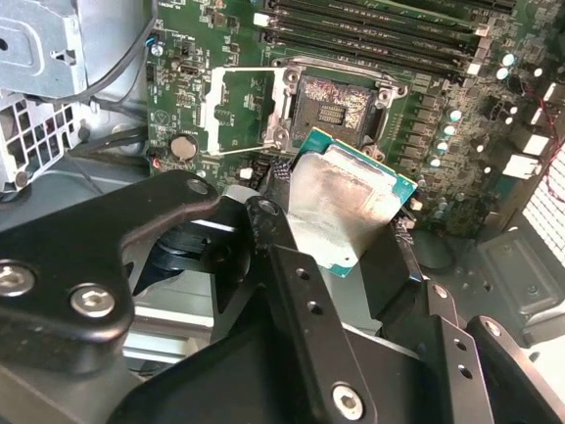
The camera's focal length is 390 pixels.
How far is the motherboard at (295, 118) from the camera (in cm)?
30.2
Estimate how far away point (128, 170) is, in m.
0.35
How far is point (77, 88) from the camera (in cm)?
21.7
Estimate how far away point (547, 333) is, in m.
0.24
